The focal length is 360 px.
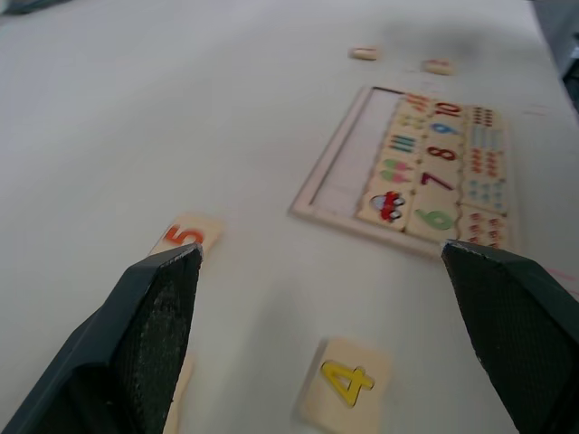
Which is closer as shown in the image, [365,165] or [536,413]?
[536,413]

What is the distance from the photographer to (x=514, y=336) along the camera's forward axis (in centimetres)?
7.0

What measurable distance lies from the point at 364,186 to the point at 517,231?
0.094 meters

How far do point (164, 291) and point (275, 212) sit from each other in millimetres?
136

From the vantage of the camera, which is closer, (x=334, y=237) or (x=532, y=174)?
(x=334, y=237)

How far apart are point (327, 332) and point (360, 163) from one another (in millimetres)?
129

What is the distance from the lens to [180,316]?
0.083 metres

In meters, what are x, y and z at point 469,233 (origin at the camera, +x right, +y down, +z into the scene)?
(0.102, 0.010, 0.203)

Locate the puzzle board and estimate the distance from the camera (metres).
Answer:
(416,167), 0.243 metres

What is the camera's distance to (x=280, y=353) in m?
0.148

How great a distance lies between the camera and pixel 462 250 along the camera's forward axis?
9.2cm

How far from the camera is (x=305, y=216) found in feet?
0.677

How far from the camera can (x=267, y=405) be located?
0.133 m

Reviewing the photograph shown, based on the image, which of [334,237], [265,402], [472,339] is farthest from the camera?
[334,237]

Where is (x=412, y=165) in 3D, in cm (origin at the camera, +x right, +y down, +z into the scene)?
(8.5, -3.6, 24.6)

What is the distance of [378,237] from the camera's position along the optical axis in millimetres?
199

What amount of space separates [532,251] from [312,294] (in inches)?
5.16

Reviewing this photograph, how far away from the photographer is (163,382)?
7.1cm
